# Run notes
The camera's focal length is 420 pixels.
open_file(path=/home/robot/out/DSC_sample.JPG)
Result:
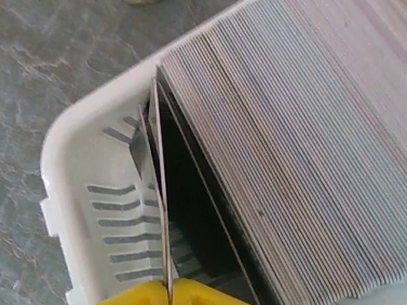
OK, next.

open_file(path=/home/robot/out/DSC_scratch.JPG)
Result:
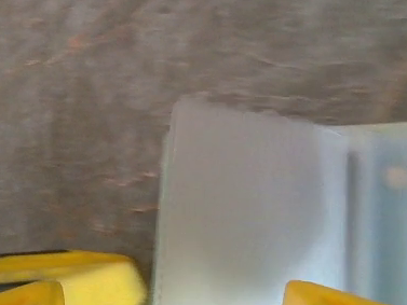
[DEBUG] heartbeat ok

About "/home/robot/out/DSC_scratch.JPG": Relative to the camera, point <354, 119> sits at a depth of 13.0 cm.
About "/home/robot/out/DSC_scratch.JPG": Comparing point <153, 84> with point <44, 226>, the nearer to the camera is point <153, 84>.
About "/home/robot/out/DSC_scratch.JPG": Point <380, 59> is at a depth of 12.8 cm.
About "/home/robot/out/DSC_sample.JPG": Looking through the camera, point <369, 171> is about 10.6 cm away.
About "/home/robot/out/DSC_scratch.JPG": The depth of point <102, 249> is 19.1 cm.
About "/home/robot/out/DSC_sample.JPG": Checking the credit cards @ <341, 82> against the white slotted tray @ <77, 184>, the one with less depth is the credit cards.
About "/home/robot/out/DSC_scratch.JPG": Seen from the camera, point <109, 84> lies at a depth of 20.3 cm.
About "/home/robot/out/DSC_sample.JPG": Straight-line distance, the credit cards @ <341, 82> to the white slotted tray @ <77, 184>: 10.1 cm.
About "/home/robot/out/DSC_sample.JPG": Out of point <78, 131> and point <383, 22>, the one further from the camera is point <78, 131>.
